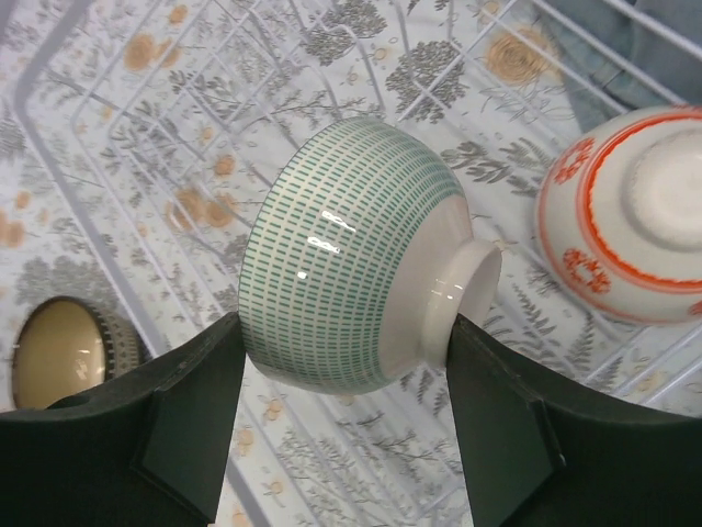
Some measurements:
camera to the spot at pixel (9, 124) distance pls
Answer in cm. About 49.6 centimeters
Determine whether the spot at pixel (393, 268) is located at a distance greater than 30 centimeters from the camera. No
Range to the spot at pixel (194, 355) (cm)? About 10.3 centimeters
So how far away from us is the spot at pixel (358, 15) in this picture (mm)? About 333 millimeters
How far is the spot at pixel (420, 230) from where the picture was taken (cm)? About 13.2 centimeters
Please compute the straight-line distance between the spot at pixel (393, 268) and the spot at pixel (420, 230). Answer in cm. About 1.5 centimeters
